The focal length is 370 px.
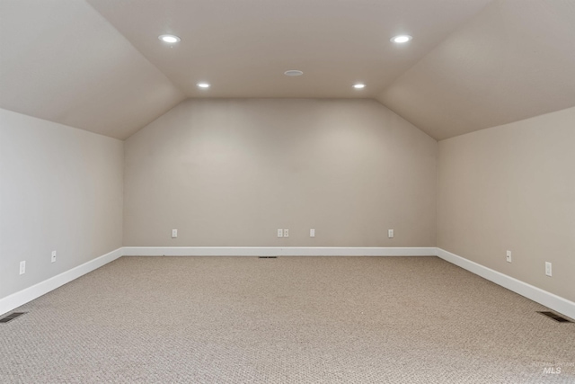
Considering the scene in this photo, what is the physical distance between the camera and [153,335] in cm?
282

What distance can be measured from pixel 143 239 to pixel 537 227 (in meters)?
5.19

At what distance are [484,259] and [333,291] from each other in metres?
2.03

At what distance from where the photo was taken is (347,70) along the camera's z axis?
4.39 m

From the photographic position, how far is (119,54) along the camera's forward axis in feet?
11.7

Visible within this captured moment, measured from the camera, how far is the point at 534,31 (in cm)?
263

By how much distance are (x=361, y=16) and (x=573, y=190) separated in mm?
2327

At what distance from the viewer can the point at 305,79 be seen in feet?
15.7

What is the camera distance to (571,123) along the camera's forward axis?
3.22m

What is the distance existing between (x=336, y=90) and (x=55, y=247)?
404 centimetres

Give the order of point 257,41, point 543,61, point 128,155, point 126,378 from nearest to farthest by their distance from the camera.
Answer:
point 126,378
point 543,61
point 257,41
point 128,155

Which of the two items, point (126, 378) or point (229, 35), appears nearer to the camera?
point (126, 378)

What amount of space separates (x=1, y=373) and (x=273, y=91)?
4338mm

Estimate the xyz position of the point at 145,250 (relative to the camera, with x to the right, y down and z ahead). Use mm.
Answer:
(-2216, 909, 5805)

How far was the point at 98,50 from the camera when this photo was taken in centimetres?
329

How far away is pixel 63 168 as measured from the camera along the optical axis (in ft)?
13.7

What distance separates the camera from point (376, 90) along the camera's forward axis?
17.5 ft

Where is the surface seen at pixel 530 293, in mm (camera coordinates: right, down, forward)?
(2425, 1013, 3723)

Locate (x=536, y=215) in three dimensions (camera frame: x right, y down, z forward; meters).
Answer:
(2.44, 0.23, 3.66)

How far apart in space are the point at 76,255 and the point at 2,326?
1.62 m

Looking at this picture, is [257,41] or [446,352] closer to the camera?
[446,352]

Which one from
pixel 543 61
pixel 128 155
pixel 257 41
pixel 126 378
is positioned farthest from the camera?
pixel 128 155
